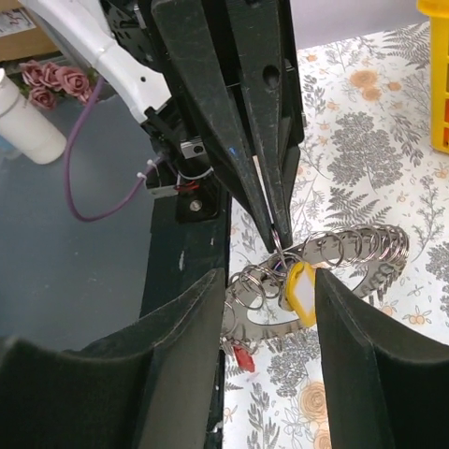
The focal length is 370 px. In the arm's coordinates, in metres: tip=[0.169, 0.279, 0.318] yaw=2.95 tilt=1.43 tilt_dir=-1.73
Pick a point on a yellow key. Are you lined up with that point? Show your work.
Yellow key: at (300, 284)
Spot straight below the gripper: (287, 308)
Offset right in the picture ≈ 0.008 m
Offset up in the picture ≈ 0.009 m
Picture right, in the arm's axes = (cos(yaw), sin(yaw)) = (cos(2.95), sin(2.95)) = (-0.982, 0.190)
Picture up, in the arm's axes = (-sin(yaw), cos(yaw)) = (-0.190, -0.982)
Move = offset right · picture right + offset up · picture up = 0.008 · (-0.982, 0.190) + 0.009 · (-0.190, -0.982) = (-0.010, -0.007) m
New position = tip + move = (0.169, 0.279) + (-0.010, -0.007) = (0.159, 0.272) m
Distance to move = √((-0.010)² + (-0.007)²) = 0.012 m
Lined up (within 0.02 m)? 0.012 < 0.02, so yes
